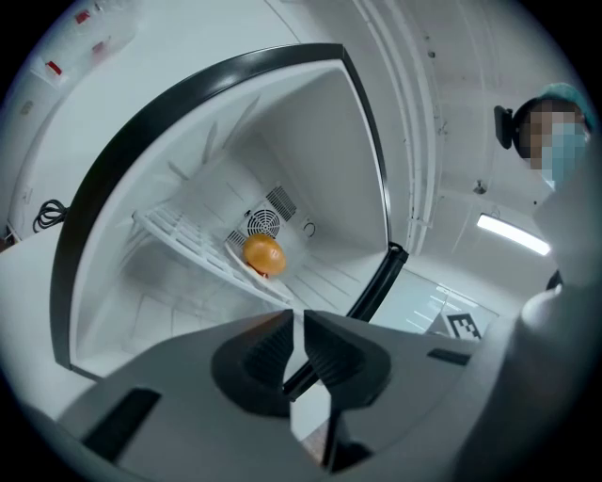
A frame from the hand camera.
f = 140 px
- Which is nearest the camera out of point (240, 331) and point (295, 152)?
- Measured from the camera, the closer of point (240, 331) and point (295, 152) is point (240, 331).
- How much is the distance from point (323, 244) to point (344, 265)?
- The distance of point (323, 244) from point (344, 265) is about 100mm.
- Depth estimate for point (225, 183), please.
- Point (225, 183) is at a depth of 243mm.
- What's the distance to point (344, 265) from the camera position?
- The camera's distance to point (344, 265) comes out to 354mm.
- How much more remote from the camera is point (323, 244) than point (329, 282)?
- Along the optical axis, point (323, 244) is offset behind point (329, 282) by 81mm.
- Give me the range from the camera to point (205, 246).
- From the viewpoint of this photo, point (205, 246) is 156mm away.
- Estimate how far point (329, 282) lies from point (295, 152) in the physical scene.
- Taking depth into account, point (295, 152) and point (329, 282) are 305mm apart.
